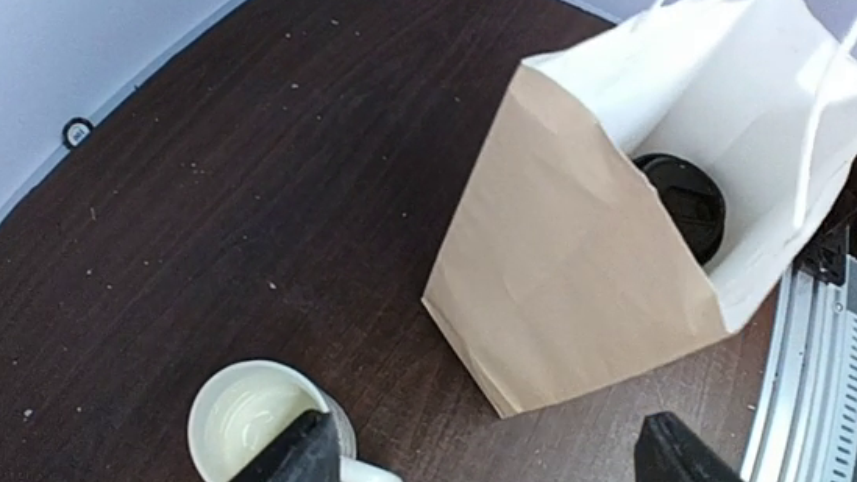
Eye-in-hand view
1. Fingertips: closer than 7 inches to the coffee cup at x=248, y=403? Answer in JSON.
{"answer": false}
